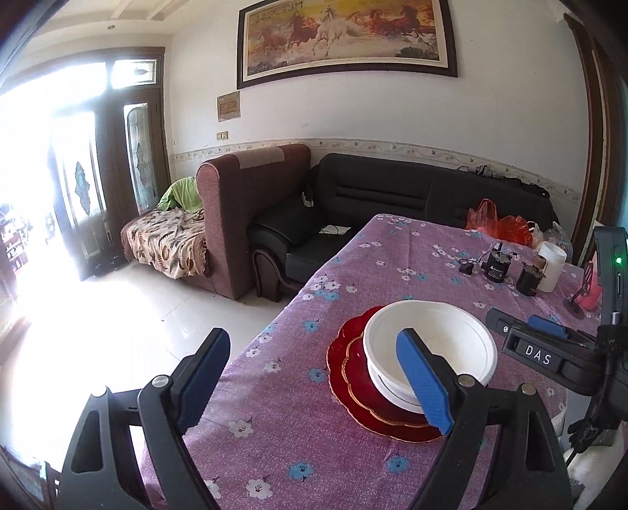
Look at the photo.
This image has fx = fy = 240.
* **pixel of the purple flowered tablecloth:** (298,443)
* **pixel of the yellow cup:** Yellow cup not found.
